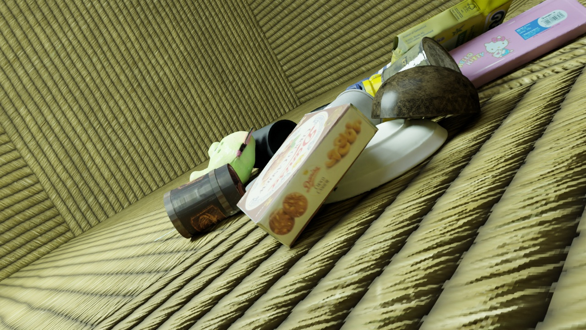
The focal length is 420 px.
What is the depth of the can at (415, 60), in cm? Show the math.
Edge pixels: (381, 79), (460, 69)
True span ~ 10.9 cm
Apparent span = sqrt((460 - 381)**2 + (79 - 69)**2) = 80 px
Depth = focal length * true span / apparent span = 420 * 10.9 / 80 = 57.2 cm
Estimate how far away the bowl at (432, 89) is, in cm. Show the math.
Edge pixels: (373, 98), (477, 94)
True span ~ 12.1 cm
Apparent span = sqrt((477 - 373)**2 + (98 - 94)**2) = 104 px
Depth = focal length * true span / apparent span = 420 * 12.1 / 104 = 48.9 cm
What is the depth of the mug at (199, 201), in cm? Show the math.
Edge pixels: (169, 218), (242, 183)
True span ~ 12.9 cm
Apparent span = sqrt((242 - 169)**2 + (218 - 183)**2) = 81 px
Depth = focal length * true span / apparent span = 420 * 12.9 / 81 = 66.9 cm
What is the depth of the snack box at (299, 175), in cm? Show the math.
Edge pixels: (352, 105), (261, 228)
True span ~ 16.5 cm
Apparent span = sqrt((352 - 261)**2 + (228 - 105)**2) = 153 px
Depth = focal length * true span / apparent span = 420 * 16.5 / 153 = 45.3 cm
